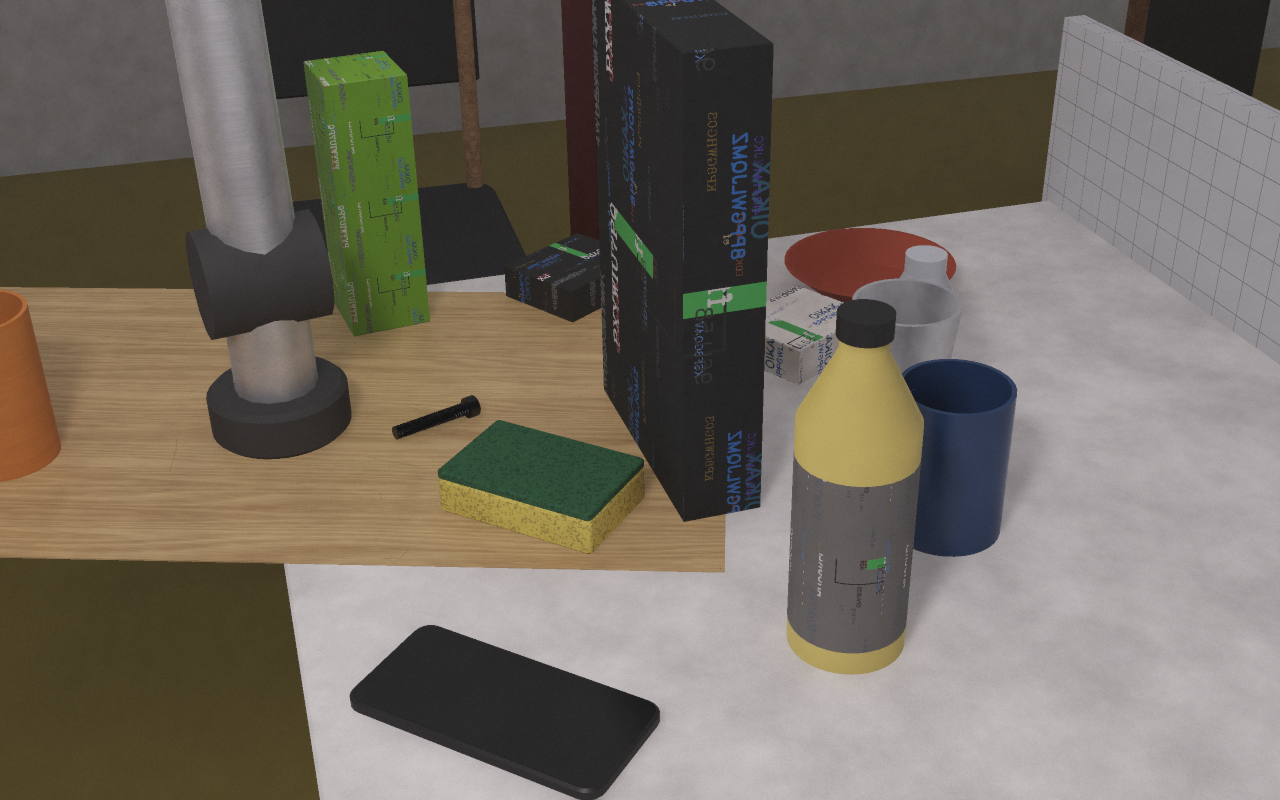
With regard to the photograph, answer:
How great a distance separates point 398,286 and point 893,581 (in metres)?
0.539

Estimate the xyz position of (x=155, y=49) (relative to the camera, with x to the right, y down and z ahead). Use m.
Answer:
(-1.229, -0.889, 3.839)

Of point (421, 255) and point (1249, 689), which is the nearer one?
point (1249, 689)

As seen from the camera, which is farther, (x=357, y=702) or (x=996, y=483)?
(x=996, y=483)

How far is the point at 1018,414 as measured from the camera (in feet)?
3.563

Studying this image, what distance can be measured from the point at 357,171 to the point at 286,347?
7.13 inches

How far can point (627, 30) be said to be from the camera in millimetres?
914

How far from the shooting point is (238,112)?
0.953 m

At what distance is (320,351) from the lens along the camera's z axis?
1.185 metres

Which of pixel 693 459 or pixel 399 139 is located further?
pixel 399 139

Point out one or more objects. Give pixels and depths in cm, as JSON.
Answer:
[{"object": "box", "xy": [368, 190], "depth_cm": 115.4}, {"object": "plate", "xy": [853, 259], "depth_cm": 130.7}]

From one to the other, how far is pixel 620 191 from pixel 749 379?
157 millimetres

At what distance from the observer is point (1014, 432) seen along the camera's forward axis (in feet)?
3.492

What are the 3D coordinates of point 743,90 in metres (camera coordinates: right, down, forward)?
(0.058, -0.172, 0.841)

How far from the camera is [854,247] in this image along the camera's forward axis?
131.2 cm

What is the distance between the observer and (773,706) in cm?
81.9

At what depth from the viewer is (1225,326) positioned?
120.1 cm

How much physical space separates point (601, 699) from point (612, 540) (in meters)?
0.159
